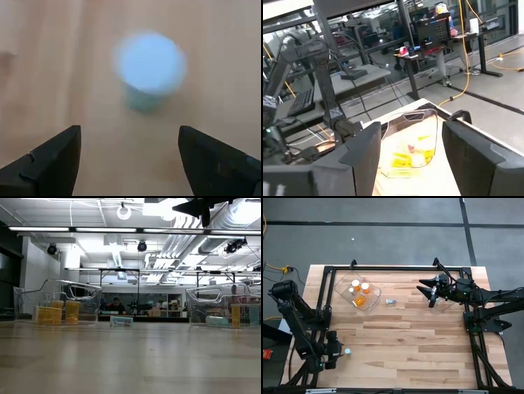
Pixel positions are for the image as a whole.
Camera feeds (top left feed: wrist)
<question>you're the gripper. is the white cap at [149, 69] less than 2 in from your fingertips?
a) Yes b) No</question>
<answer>a) Yes</answer>
